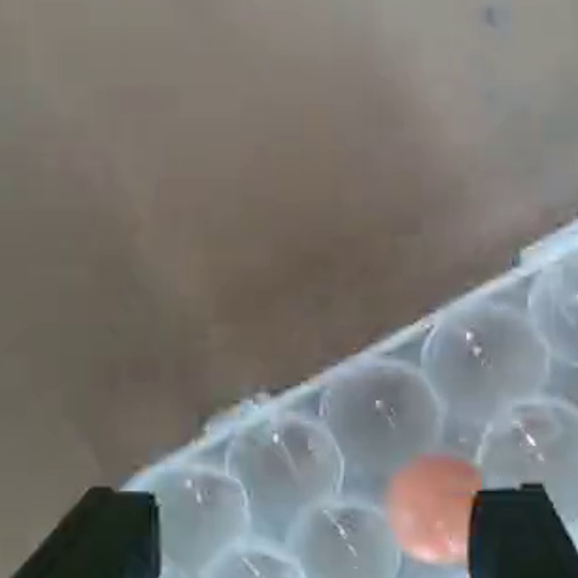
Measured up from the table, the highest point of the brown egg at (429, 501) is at 0.050 m.
